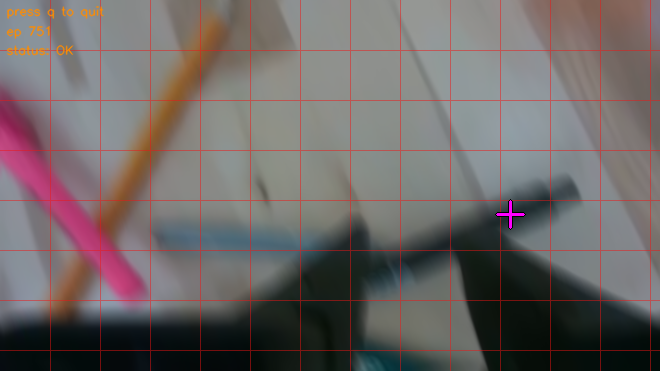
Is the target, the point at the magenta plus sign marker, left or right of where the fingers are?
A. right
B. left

A. right

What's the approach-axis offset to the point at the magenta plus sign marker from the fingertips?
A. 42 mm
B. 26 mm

B. 26 mm

